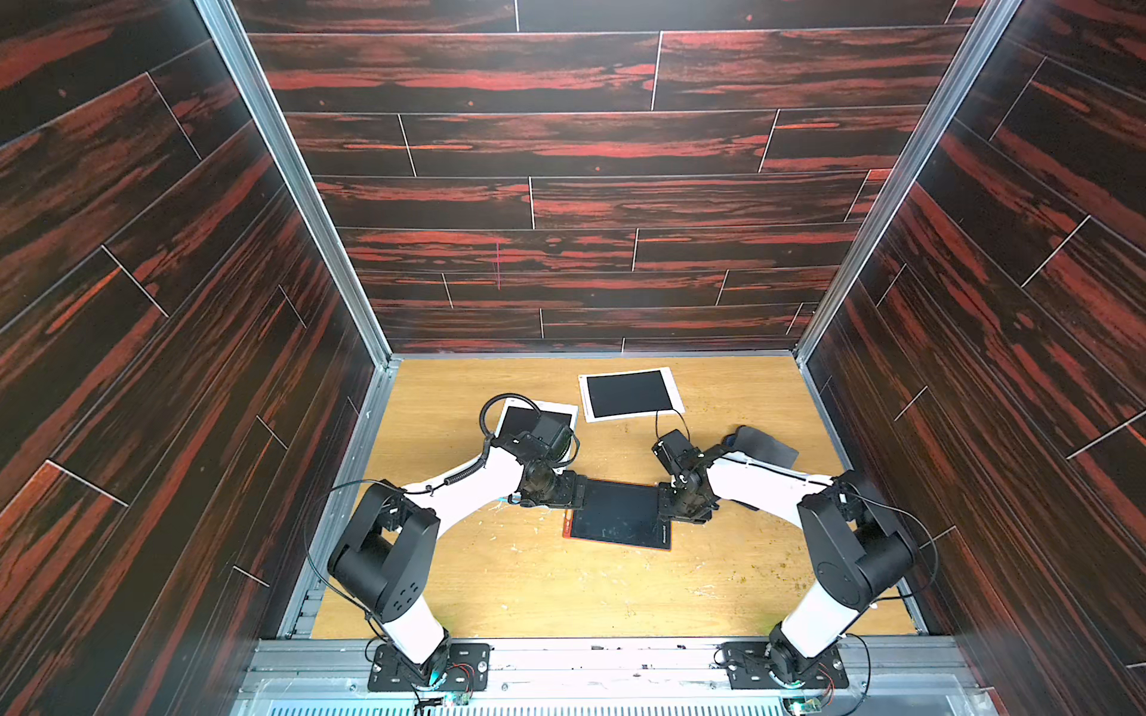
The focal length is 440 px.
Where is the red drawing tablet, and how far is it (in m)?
(623, 517), 0.909 m
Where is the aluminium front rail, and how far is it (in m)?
(529, 678), 0.747 m
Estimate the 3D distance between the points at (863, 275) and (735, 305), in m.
0.281
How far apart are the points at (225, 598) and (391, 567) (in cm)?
46.7
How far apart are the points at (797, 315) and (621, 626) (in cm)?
89.0
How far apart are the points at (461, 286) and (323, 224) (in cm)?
30.7
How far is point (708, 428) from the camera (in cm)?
107.9
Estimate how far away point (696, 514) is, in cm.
82.8
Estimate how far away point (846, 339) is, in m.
1.067
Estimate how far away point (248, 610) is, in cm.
74.7
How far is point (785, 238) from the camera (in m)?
0.972
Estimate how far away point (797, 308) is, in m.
1.142
